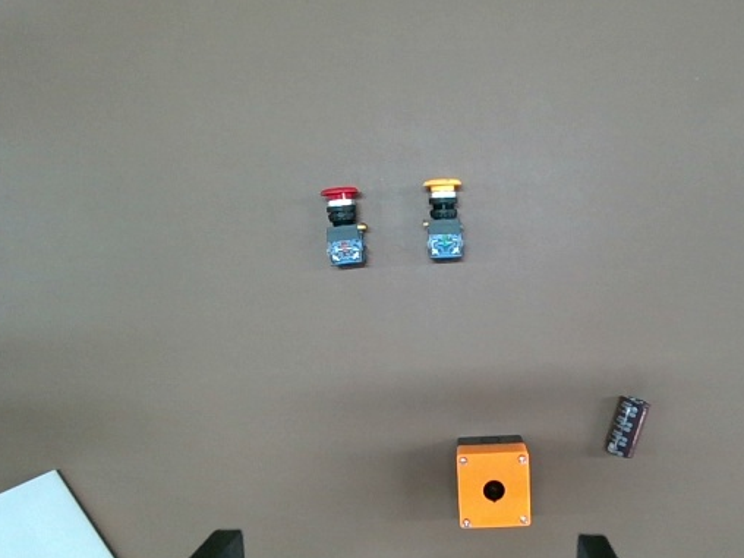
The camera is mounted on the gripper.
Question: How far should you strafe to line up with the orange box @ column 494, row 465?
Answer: 5.6 cm right

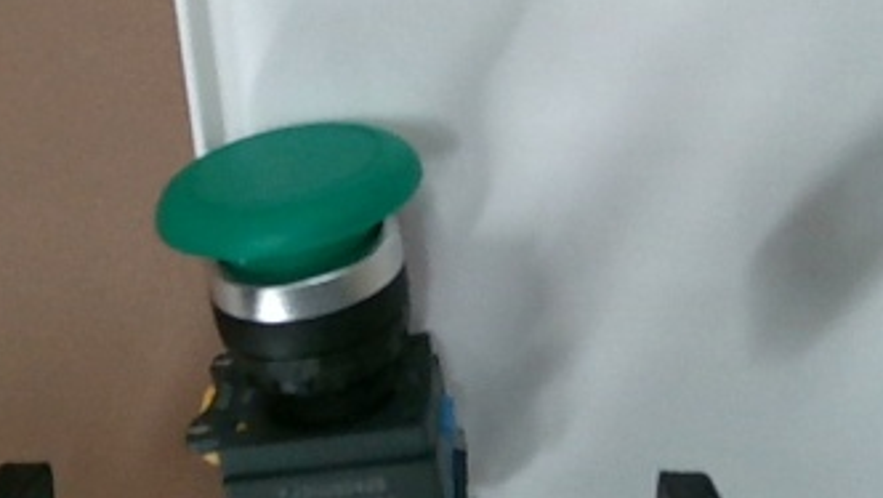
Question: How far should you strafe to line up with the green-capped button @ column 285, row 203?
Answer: 1.3 cm left

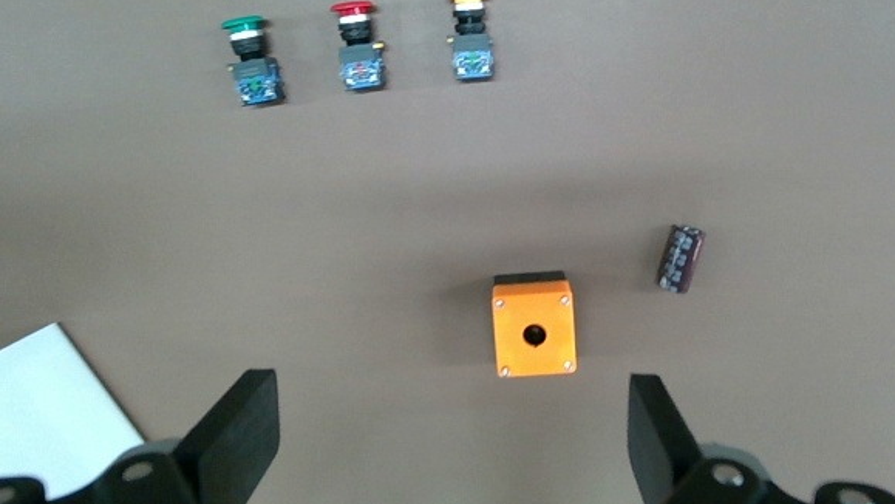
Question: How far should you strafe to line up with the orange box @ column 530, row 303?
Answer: 4.4 cm right

